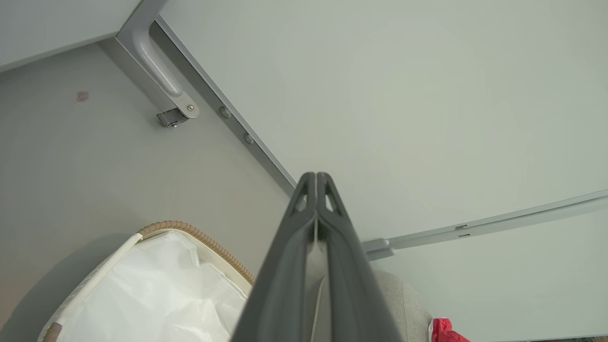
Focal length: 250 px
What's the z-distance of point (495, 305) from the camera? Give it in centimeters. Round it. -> about 101 cm
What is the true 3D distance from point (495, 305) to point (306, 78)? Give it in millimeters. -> about 1226 mm
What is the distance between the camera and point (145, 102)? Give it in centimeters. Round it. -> about 53 cm
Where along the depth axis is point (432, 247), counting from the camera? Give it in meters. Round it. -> about 0.86 m
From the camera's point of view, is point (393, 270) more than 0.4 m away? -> yes
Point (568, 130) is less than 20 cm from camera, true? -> no
